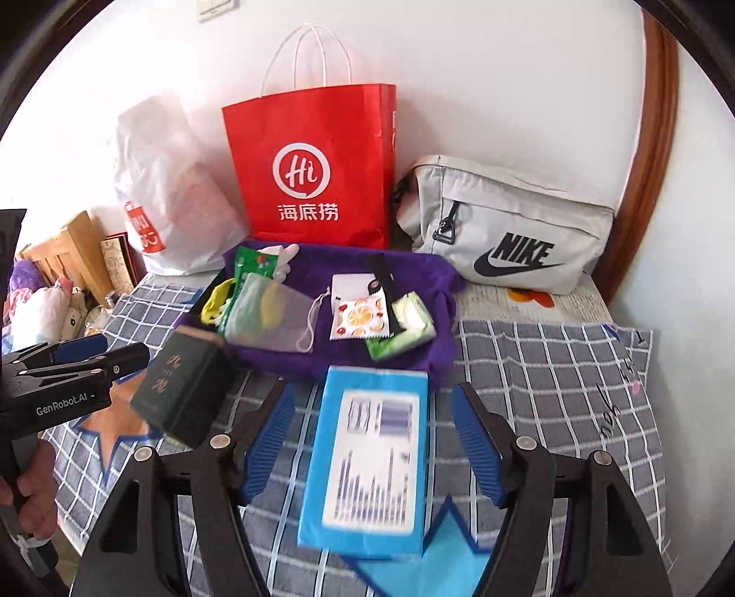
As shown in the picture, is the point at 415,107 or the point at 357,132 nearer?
the point at 357,132

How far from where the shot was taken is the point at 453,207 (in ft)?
1.17

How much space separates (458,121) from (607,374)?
44.3cm

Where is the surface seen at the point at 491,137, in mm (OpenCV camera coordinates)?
(196, -291, 374)

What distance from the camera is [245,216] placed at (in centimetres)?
45.4

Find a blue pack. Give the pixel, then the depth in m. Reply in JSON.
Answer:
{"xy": [368, 463], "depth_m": 0.188}

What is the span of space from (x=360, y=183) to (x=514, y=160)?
0.912 feet

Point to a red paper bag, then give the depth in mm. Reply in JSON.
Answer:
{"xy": [317, 169], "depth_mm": 342}

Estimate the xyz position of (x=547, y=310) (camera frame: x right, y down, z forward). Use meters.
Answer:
(0.265, -0.004, 0.373)

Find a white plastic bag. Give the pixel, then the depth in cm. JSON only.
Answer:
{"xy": [170, 193], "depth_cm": 30.6}

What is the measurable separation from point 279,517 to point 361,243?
0.37 meters

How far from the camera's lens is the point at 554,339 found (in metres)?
0.33

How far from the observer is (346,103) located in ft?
0.90

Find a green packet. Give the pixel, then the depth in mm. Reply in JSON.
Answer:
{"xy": [250, 267], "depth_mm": 338}

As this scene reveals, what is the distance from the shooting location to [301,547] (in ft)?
0.58

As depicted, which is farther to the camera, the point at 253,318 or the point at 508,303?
the point at 508,303

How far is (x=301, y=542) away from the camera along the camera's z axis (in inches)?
5.77

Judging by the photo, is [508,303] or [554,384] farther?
[508,303]

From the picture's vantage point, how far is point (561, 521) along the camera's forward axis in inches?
6.77

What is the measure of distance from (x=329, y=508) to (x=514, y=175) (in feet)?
1.43

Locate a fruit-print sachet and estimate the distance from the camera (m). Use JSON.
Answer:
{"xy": [360, 317], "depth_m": 0.317}

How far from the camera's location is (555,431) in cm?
24.2

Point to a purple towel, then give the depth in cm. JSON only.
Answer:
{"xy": [426, 275], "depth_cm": 39.2}
